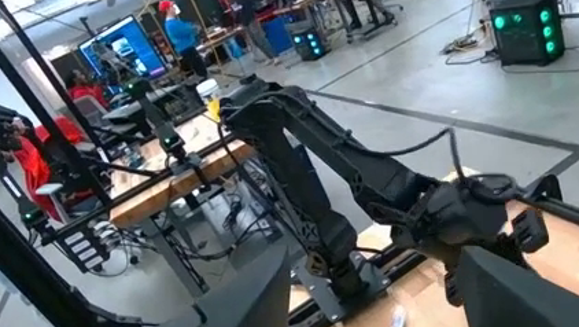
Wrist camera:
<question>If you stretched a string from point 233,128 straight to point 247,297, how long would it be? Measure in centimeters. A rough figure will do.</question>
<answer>58 cm</answer>
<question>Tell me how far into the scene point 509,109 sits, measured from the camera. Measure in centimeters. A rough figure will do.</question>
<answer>299 cm</answer>
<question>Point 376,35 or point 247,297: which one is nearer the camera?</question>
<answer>point 247,297</answer>
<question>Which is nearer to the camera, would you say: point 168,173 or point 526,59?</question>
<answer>point 168,173</answer>
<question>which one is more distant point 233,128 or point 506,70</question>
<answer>point 506,70</answer>
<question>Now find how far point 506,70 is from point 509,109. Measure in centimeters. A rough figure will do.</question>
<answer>75 cm</answer>
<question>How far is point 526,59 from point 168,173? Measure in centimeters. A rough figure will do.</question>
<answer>299 cm</answer>
